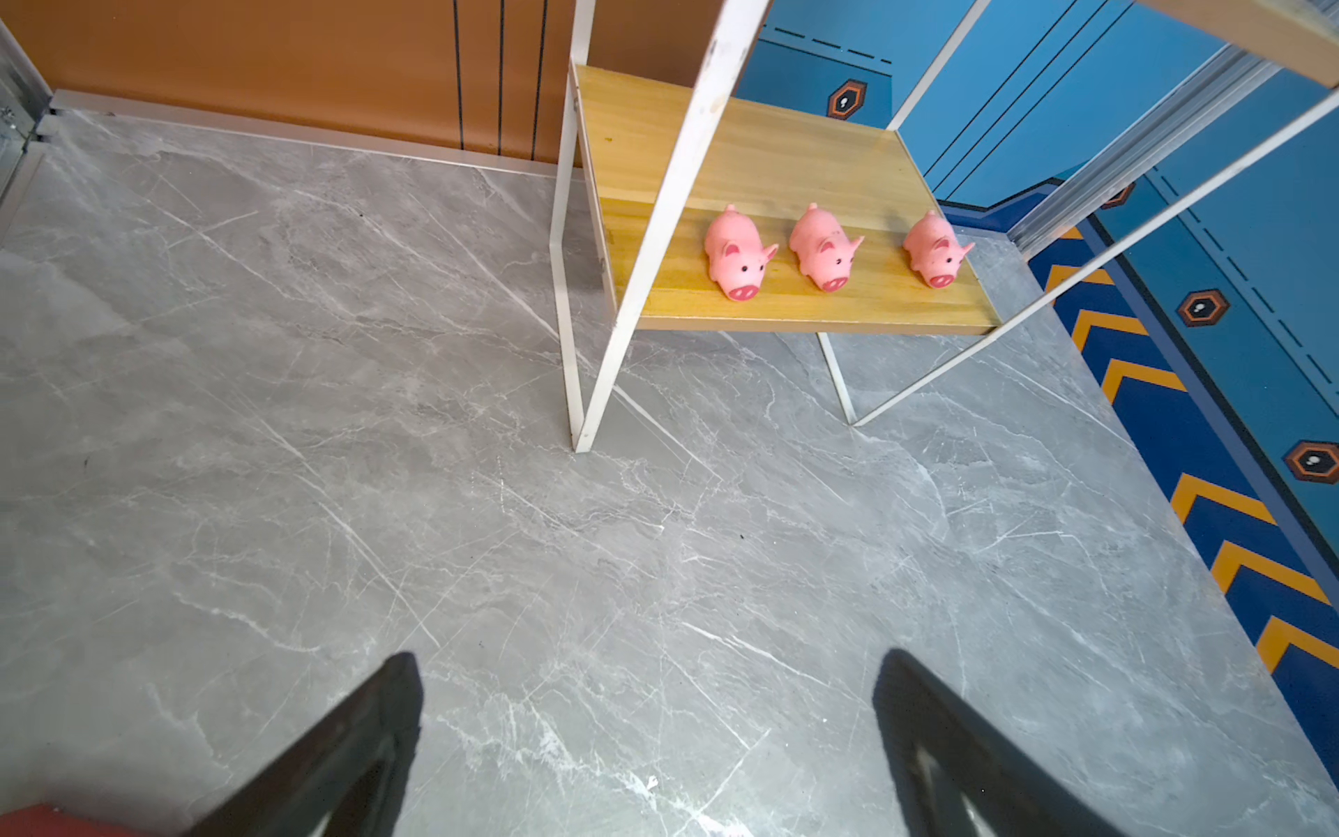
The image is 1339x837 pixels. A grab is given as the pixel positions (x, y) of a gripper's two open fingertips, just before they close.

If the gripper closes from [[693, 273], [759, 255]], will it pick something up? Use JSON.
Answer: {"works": true}

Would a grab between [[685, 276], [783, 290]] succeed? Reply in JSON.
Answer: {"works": true}

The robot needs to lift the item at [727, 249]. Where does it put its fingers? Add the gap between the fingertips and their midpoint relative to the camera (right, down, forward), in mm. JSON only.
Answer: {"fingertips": [[688, 213], [774, 318]], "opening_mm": 79, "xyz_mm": [45, -79, 270]}

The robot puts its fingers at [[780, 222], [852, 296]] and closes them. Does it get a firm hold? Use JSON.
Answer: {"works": true}

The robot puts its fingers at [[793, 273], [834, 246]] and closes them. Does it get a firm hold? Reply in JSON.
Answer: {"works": true}

